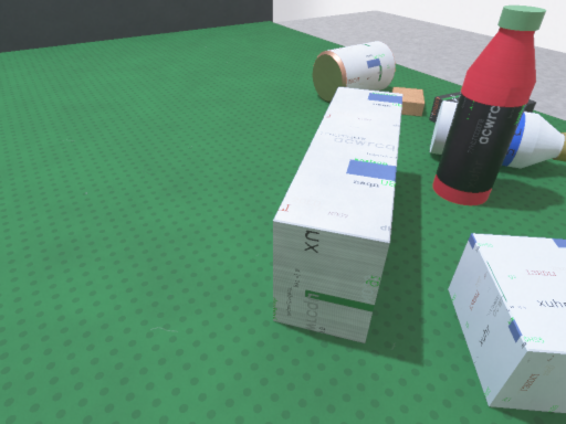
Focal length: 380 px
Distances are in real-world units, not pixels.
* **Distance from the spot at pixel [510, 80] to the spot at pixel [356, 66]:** 27.0 centimetres
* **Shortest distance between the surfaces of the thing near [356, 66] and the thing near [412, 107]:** 1.4 centimetres
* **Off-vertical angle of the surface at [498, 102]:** 0°
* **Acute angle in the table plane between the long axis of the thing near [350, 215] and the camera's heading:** 15°
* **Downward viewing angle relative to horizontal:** 37°
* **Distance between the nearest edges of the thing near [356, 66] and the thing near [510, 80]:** 20.2 centimetres
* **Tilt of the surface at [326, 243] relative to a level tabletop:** 90°
